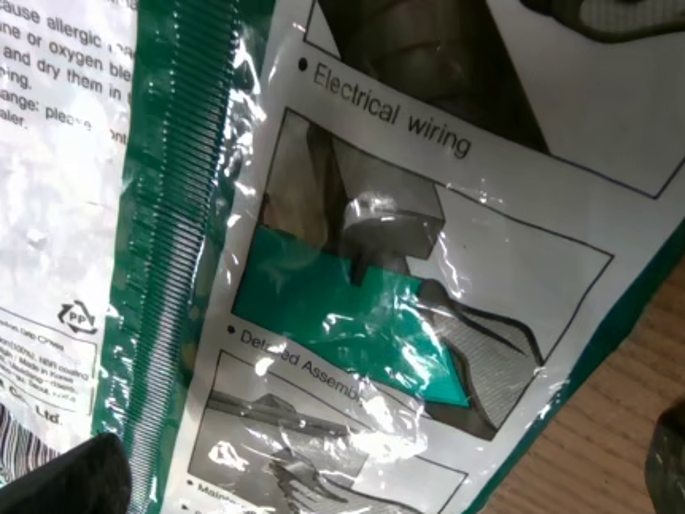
Prompt: If the two objects were actually the same size, which would look smaller in the image, the packet at pixel 350,272 or the barcode at pixel 11,422?
Options: the packet | the barcode
Response: the barcode

Prompt: To help a person at the camera spot the packet at pixel 350,272, should I tell them it's left or right of the barcode at pixel 11,422?
Options: left | right
Response: right

Prompt: Starting at the packet at pixel 350,272 in the picture, which direction, right or left, leads horizontally to the barcode at pixel 11,422?
Options: right | left
Response: left

